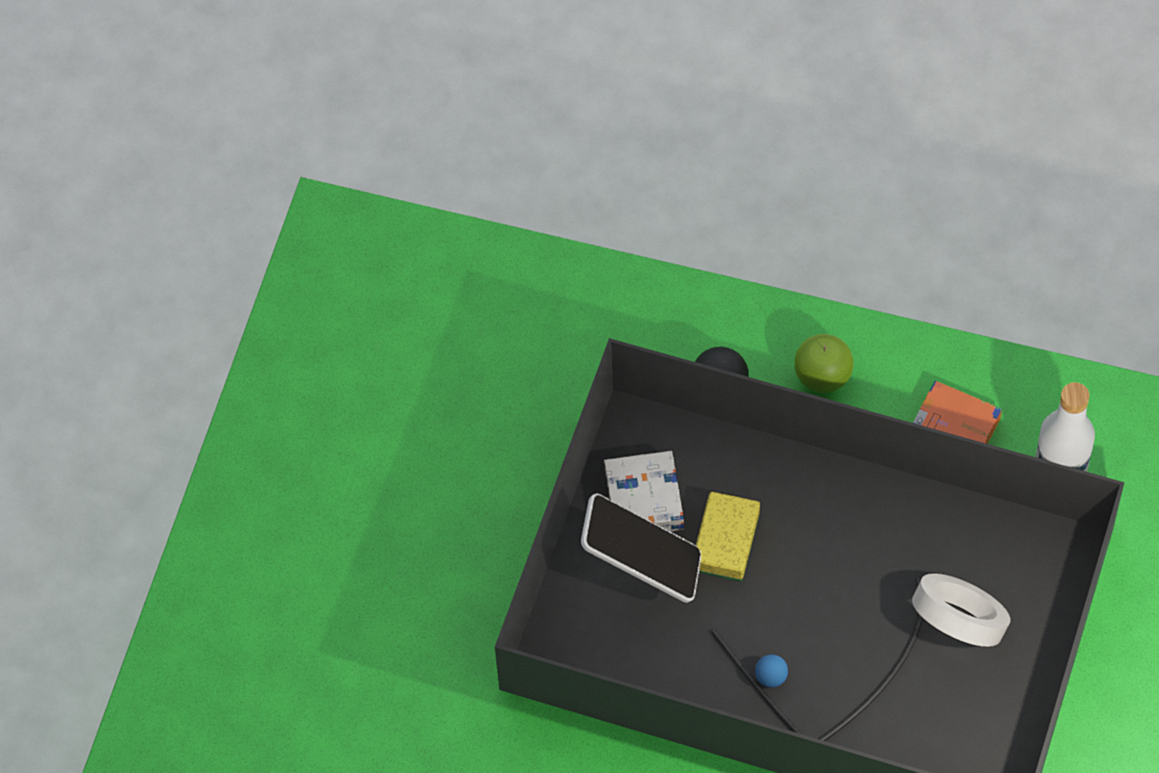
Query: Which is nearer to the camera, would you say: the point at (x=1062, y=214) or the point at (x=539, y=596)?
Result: point at (x=539, y=596)
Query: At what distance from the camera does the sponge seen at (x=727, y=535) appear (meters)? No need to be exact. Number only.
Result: 4.2
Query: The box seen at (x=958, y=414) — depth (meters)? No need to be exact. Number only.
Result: 4.3
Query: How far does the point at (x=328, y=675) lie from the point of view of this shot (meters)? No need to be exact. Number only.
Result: 4.2
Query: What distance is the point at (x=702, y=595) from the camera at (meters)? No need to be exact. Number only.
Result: 4.2
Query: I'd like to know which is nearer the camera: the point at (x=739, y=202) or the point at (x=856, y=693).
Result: point at (x=856, y=693)
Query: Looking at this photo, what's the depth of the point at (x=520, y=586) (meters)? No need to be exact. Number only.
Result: 4.1
